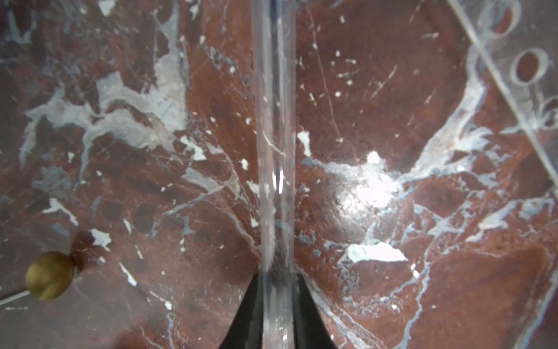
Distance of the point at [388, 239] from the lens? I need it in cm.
approx. 9.0 centimeters
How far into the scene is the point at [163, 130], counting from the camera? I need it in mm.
approx. 83 millimeters
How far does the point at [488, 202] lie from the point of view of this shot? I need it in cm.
approx. 8.4 centimeters
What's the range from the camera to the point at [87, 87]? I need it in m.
approx. 0.081 meters
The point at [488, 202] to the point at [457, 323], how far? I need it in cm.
approx. 6.1 centimeters
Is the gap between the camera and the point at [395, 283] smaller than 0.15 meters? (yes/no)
yes
